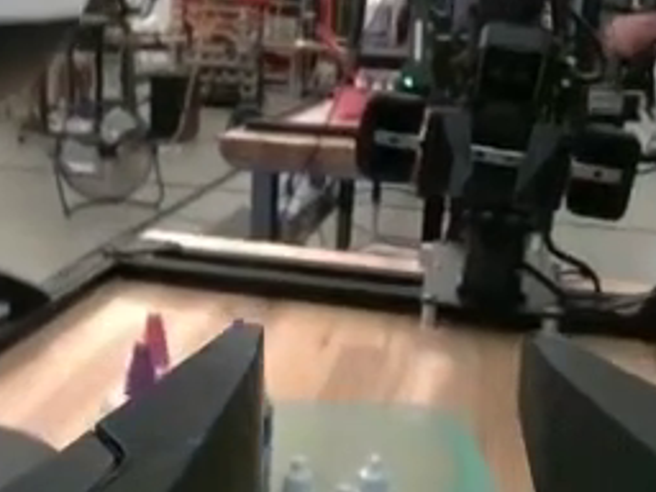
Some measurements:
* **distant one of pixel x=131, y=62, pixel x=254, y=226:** pixel x=131, y=62
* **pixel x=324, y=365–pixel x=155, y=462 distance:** 23.3 in
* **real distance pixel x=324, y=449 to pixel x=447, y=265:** 15.2 in
